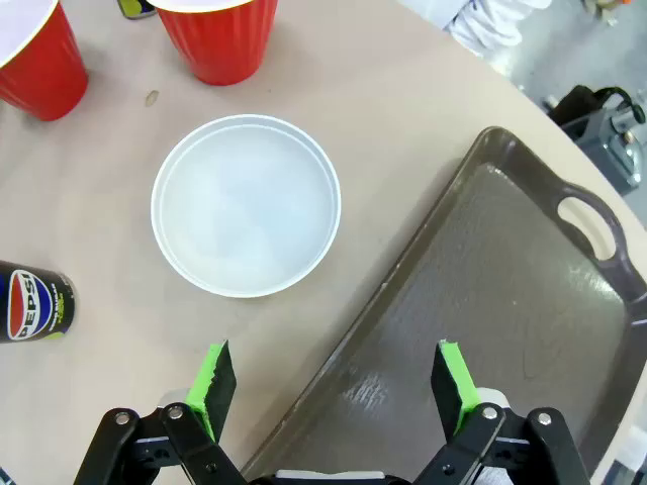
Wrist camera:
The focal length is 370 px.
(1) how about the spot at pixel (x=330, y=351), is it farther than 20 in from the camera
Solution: no
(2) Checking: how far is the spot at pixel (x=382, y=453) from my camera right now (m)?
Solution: It's roughly 0.237 m from the lens.
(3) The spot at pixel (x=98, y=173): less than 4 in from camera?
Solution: no
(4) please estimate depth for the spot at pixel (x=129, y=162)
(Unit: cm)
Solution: The spot at pixel (x=129, y=162) sits about 24.9 cm away.
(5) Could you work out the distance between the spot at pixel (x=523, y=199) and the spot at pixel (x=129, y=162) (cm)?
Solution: Close to 32.6 cm.
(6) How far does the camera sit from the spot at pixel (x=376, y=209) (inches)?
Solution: Estimated at 10.6 in.
